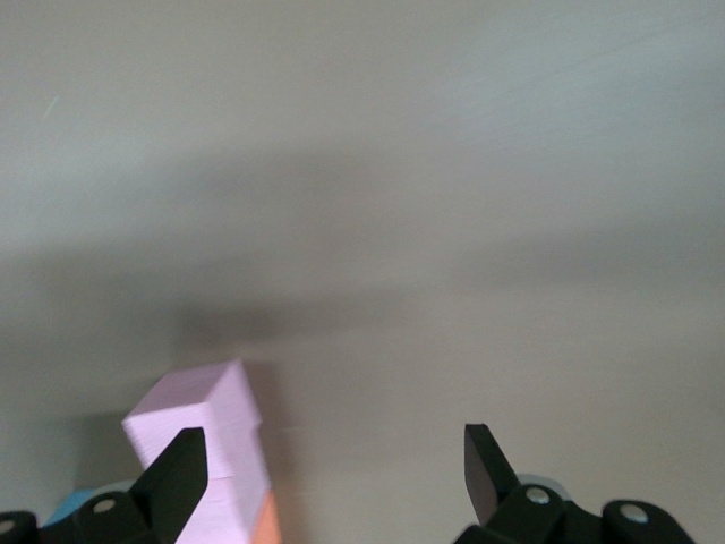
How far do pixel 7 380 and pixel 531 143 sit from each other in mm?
451

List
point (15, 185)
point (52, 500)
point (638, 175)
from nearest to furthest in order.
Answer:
point (638, 175) → point (15, 185) → point (52, 500)

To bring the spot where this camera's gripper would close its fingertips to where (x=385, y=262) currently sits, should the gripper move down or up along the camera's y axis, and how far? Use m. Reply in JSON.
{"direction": "up", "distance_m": 0.068}

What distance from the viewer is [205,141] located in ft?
0.974

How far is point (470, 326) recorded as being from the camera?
1.069 feet

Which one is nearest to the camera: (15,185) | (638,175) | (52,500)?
(638,175)

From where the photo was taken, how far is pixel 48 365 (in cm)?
35.7

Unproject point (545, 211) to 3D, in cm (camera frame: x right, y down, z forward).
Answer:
(12.3, -4.3, 29.8)

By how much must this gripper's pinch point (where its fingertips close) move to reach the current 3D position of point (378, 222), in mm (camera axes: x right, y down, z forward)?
(20, -95, 143)

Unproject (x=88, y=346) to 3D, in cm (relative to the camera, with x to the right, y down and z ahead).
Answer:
(-22.2, 5.8, 34.9)

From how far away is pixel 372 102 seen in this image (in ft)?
0.931

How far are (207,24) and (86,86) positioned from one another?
9.4cm

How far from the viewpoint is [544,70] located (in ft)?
0.895

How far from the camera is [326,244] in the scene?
31.3cm

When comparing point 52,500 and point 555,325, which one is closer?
point 555,325

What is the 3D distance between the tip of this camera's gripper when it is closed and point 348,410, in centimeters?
19.6

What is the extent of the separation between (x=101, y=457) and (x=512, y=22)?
18.32 inches

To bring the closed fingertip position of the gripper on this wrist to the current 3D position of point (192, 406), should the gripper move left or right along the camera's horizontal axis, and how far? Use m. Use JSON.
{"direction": "left", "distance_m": 0.099}

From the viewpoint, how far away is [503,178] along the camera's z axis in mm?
293

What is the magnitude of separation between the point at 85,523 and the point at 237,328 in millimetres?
243

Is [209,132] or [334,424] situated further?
[334,424]

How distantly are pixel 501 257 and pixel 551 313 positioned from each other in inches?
2.27

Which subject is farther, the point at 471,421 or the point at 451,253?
the point at 471,421

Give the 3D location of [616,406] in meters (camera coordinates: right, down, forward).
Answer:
(0.196, 0.103, 0.339)

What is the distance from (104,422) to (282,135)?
28.6 centimetres

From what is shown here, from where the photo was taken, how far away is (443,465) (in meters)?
0.364

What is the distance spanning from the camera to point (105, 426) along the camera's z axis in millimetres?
372
